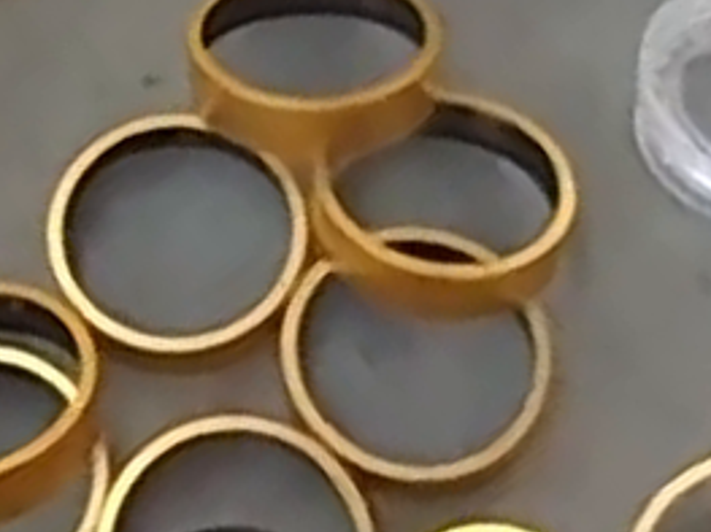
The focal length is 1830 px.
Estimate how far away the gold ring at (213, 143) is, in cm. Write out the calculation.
Edge pixels: (45, 241), (310, 241)
Physical span ≈ 7.2 cm
Span in the image = 310 − 45 = 265 px
Distance = focal length × physical span / span in the image = 1830 × 7.2 / 265 = 49.7 cm
